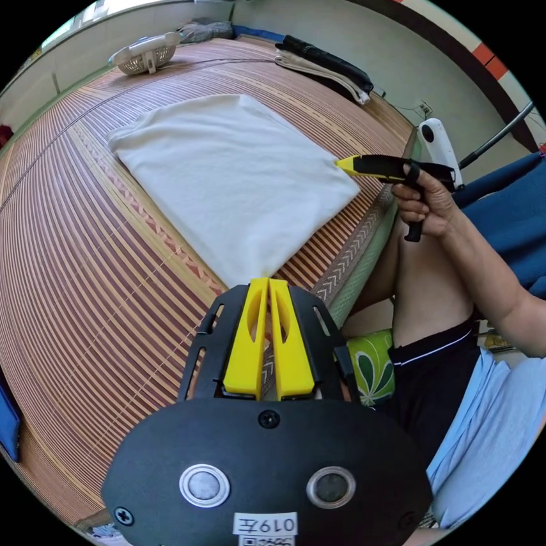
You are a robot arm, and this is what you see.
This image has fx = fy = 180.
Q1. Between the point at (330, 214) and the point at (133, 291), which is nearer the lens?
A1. The point at (133, 291).

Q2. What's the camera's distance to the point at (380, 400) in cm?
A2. Approx. 35.2 centimeters.

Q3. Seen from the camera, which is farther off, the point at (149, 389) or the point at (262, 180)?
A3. The point at (262, 180).

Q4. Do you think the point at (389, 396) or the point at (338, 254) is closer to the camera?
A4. The point at (338, 254).

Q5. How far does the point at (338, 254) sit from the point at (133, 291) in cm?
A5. Approx. 28.0 centimeters.

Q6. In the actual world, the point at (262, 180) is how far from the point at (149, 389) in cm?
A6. Approx. 30.0 centimeters.

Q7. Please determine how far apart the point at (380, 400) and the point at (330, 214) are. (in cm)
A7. Approx. 47.8 centimeters.

